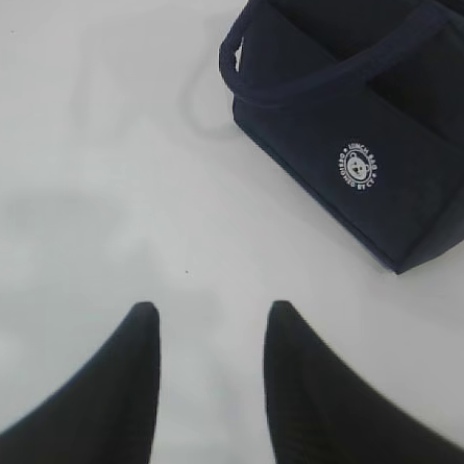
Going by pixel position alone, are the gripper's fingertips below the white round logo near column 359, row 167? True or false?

True

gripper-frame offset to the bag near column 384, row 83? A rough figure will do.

Right by 11 cm; up by 3 cm; forward by 23 cm

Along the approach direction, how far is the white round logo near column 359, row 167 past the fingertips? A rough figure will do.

26 cm

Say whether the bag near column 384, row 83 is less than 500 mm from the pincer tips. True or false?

True

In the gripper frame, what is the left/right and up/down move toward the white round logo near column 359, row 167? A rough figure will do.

Right by 11 cm; down by 3 cm

